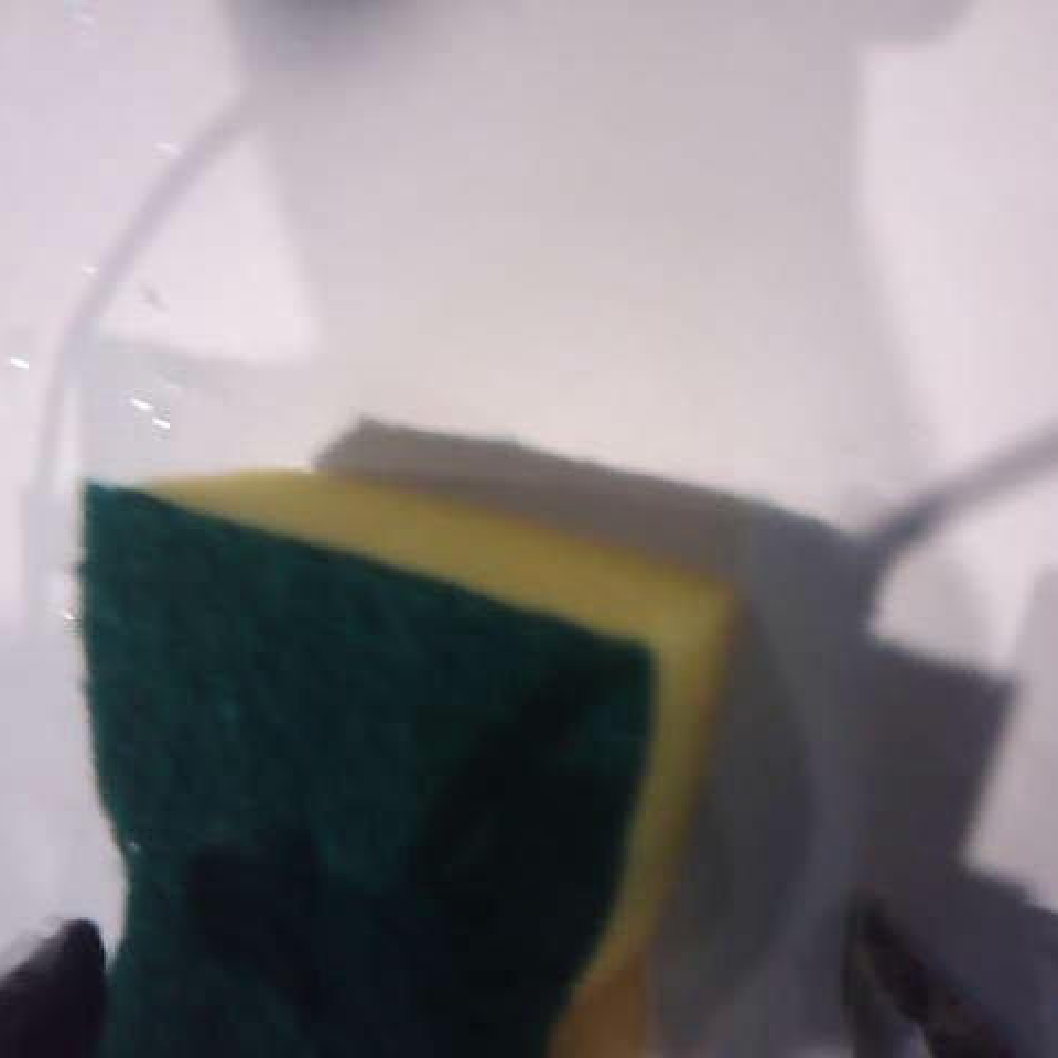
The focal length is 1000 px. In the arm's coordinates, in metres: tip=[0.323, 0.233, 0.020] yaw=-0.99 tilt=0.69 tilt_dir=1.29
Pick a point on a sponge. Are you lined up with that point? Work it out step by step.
Sponge: pixel (384, 750)
Spot straight below the gripper: (476, 916)
Offset right in the image ≈ -0.002 m
Offset up in the image ≈ 0.018 m
Image right, in the arm's axes = (cos(yaw), sin(yaw)) = (cos(-0.99), sin(-0.99)) = (0.549, -0.836)
Image up, in the arm's axes = (-sin(yaw), cos(yaw)) = (0.836, 0.549)
Move = offset right * image right + offset up * image up = -0.002 * (0.549, -0.836) + 0.018 * (0.836, 0.549) = (0.014, 0.012) m
Target = tip + move = (0.323, 0.233) + (0.014, 0.012) = (0.337, 0.245) m
Length of the move = sqrt(0.014^2 + 0.012^2) = 0.018 m
Lined up (within 0.02 m)? 0.018 < 0.02, so yes
